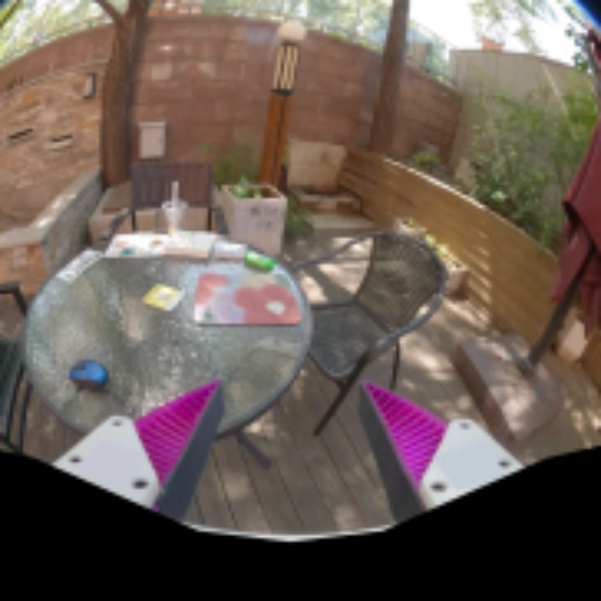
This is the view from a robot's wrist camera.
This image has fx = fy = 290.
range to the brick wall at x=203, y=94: 2.67 m
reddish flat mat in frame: yes
